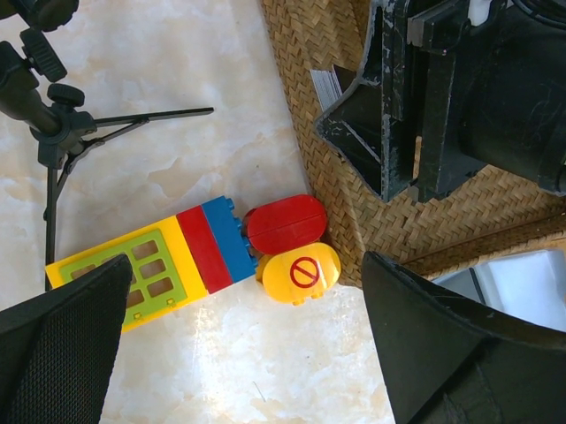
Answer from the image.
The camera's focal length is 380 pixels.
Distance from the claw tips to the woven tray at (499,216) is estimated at 31.6 centimeters.
